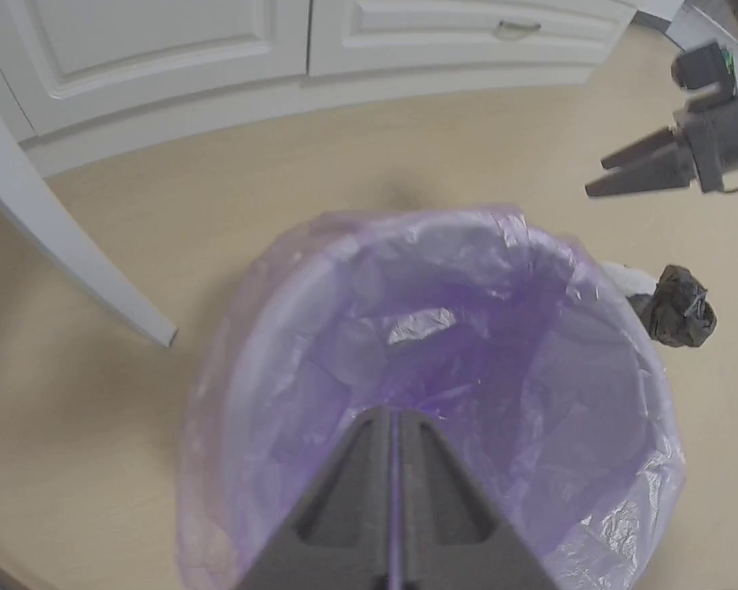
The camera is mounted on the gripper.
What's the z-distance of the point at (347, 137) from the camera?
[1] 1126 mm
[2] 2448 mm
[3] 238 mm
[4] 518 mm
4
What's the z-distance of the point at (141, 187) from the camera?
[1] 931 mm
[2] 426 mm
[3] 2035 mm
2
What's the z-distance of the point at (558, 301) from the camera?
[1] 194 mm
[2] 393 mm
1
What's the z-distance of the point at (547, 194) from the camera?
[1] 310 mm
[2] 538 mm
2
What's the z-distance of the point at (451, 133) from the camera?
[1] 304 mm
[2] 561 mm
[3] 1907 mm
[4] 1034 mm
2
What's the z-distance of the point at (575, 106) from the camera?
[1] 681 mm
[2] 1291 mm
1
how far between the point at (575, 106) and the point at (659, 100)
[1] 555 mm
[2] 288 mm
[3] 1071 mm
1
